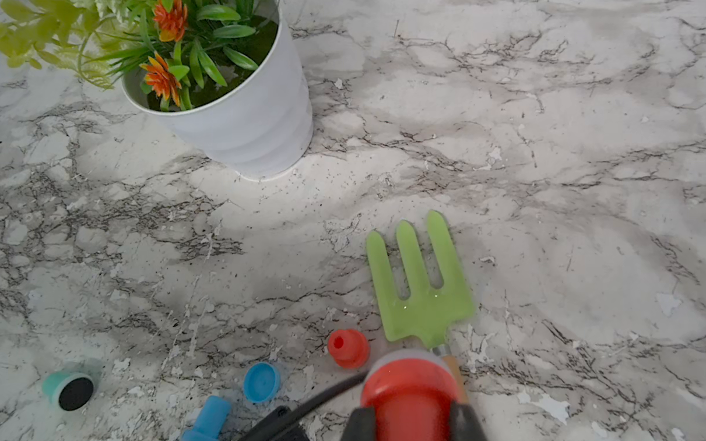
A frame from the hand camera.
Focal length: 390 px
Nearer to camera: the spot at x=139, y=203, or the spot at x=506, y=141? the spot at x=506, y=141
Nearer to camera: the spot at x=587, y=102, or the spot at x=72, y=337? the spot at x=587, y=102
Nearer to camera: the spot at x=290, y=394, or the spot at x=471, y=103? the spot at x=290, y=394
How far is it from the spot at x=27, y=50 over to the spot at x=139, y=203? Use centimeters. ~14.5 cm
How much distance separates the camera from the spot at x=27, y=50? Use centimeters. ~31.3 cm
I need the actual distance from the spot at x=471, y=103 to the spot at x=506, y=141, not the on-screen one. Use centimeters. ~5.1 cm
